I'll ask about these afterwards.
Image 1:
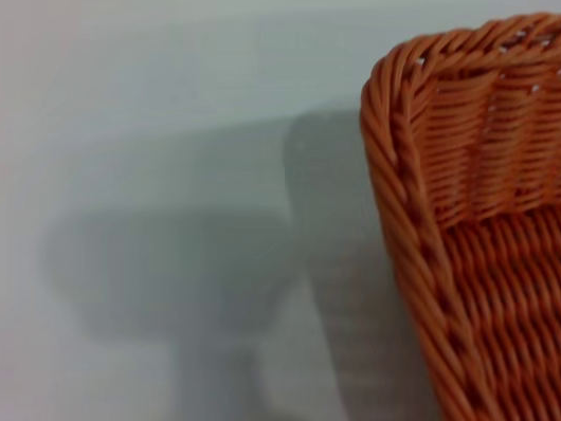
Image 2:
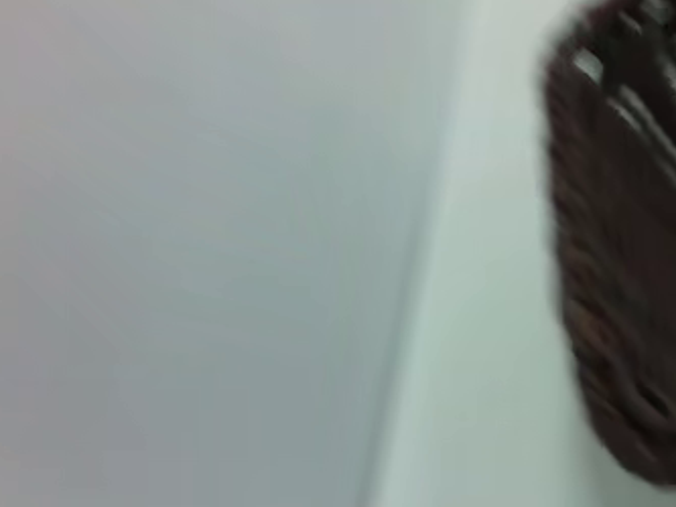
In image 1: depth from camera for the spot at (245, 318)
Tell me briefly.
Somewhere near 10.5 inches.
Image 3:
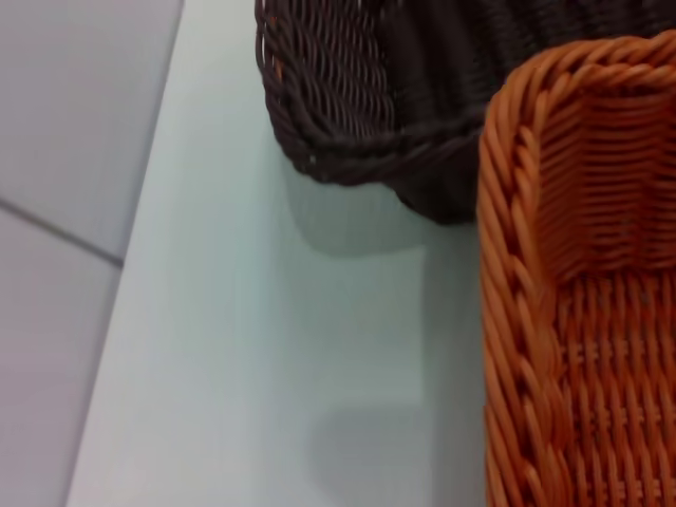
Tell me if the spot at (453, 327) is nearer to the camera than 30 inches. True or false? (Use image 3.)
true
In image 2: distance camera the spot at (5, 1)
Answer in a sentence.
It's 16.1 inches away.
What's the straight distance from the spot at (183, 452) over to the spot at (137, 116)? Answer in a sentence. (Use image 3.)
The distance is about 8.5 inches.
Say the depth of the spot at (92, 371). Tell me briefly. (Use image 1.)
9.8 inches.
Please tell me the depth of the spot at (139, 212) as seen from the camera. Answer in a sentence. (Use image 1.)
The spot at (139, 212) sits about 11.0 inches away.
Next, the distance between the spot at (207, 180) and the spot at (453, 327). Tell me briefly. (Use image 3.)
Close to 7.2 inches.
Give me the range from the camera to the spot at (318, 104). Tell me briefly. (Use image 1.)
Depth: 12.5 inches.
